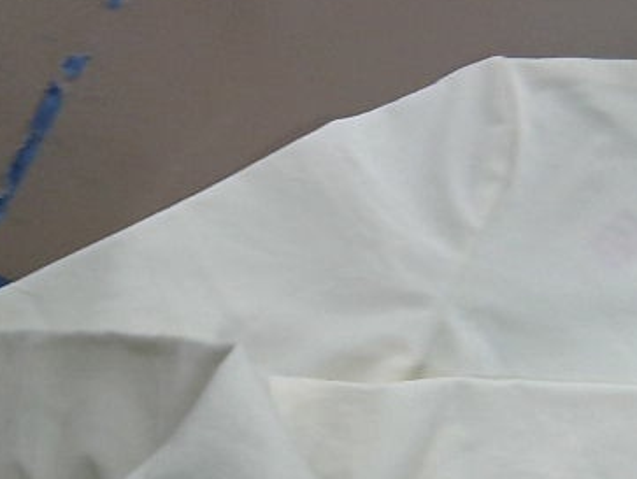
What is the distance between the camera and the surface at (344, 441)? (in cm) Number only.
33.7

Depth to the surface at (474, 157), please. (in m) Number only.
0.402

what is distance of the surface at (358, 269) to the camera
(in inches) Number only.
14.3

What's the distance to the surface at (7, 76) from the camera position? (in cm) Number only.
37.2

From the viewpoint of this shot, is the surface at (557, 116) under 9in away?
Nope.

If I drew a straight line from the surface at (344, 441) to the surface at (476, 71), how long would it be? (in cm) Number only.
20.0

